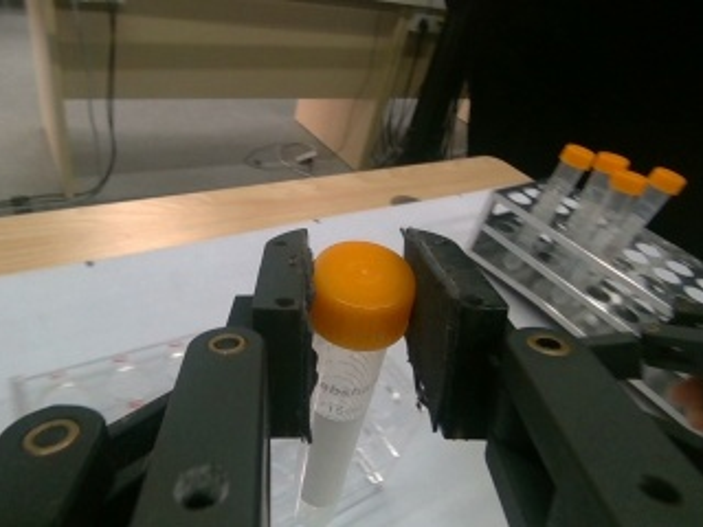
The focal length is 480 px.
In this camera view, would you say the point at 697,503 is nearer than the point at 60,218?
Yes

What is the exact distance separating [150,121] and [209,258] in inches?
77.68

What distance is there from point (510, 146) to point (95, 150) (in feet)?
4.571

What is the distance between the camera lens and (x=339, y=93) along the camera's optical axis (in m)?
1.739

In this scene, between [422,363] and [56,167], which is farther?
[56,167]

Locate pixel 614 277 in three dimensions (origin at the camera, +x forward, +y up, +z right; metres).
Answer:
(0.357, -0.010, 0.186)

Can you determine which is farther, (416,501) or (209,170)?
(209,170)

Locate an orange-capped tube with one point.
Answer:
(348,339)

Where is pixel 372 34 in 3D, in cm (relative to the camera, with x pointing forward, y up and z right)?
(166.1, 79.6, 6.9)

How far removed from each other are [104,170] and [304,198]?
1382mm

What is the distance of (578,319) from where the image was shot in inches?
15.17

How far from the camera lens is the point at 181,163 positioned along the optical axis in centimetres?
182.2

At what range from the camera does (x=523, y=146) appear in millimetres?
1433

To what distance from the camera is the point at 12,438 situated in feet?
0.175

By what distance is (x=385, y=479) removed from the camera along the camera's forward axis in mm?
256

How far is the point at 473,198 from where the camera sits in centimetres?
56.3

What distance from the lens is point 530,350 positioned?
7.4 centimetres

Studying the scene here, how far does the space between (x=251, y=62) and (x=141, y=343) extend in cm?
140.7
